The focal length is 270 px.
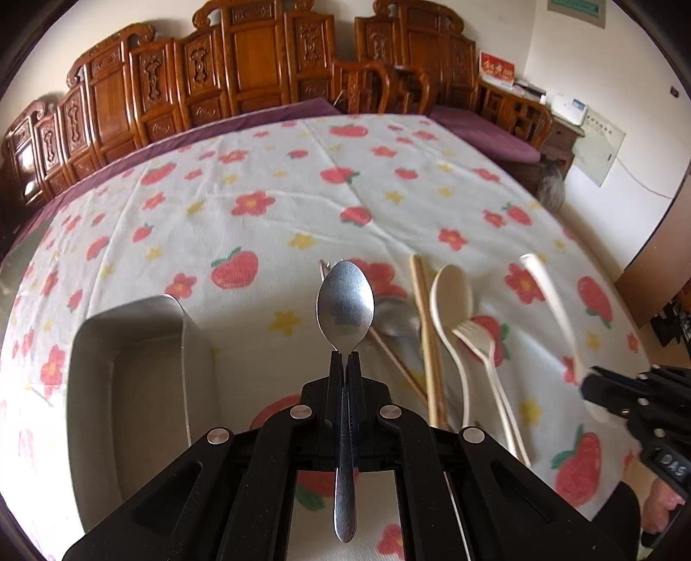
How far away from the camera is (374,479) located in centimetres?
14.3

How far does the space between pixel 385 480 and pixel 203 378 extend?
13.8 centimetres

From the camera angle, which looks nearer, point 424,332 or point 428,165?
point 424,332

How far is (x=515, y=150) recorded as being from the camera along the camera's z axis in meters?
0.751

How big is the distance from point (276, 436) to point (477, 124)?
125.8cm

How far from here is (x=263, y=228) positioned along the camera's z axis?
274 millimetres

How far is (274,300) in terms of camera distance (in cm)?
22.1

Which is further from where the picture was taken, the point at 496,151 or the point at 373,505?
the point at 496,151

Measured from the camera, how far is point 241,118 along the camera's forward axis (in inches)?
32.48

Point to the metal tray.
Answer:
(87, 345)

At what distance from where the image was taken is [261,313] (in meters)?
0.213

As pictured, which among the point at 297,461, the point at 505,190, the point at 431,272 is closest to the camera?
the point at 297,461

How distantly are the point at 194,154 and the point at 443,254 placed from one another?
0.484m

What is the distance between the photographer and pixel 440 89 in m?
1.010

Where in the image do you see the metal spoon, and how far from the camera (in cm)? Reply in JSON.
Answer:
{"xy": [346, 302], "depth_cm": 14.0}

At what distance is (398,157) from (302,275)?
11.19 inches

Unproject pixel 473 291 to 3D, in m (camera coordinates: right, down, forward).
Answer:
(0.123, -0.002, 0.234)

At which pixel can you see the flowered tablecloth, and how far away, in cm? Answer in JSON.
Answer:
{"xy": [268, 190], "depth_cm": 31.8}

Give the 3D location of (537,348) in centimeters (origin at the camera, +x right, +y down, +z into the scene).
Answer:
(18.2, 5.2, 19.9)

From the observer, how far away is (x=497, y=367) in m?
0.190
